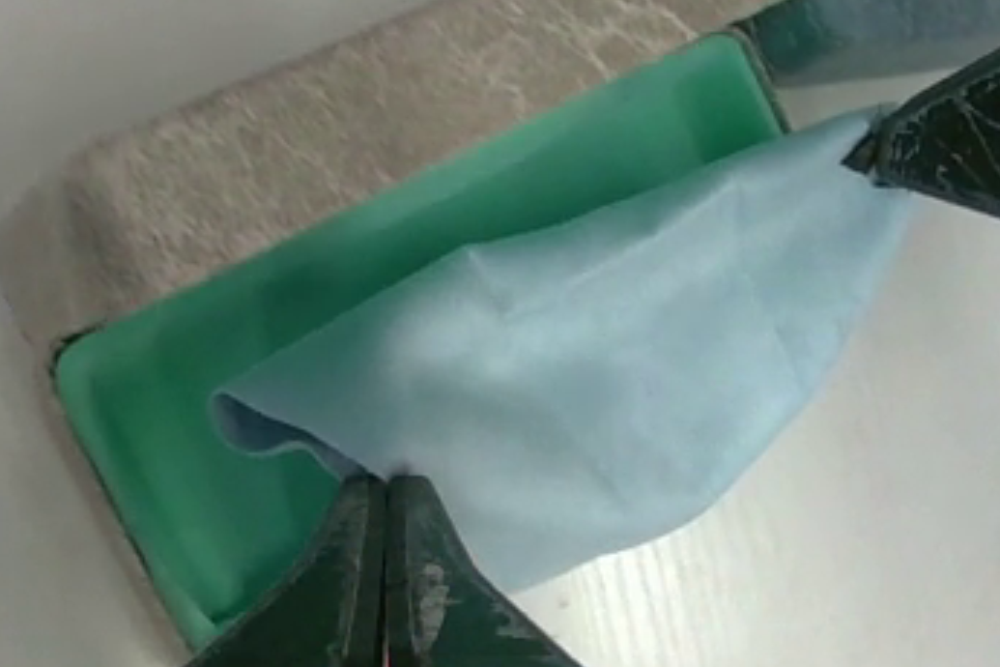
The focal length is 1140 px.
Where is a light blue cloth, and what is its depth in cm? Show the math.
Position in the image: (589, 372)
Opposite edges: (533, 232), (649, 539)
Apparent size = √((649 - 533)² + (539 - 232)²) = 328 px
True size ≈ 5.5 cm
Distance = focal length × true size / apparent size = 1140 × 5.5 / 328 = 19.1 cm
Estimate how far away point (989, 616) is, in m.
0.27
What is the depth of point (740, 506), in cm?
24.3
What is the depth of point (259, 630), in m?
0.09
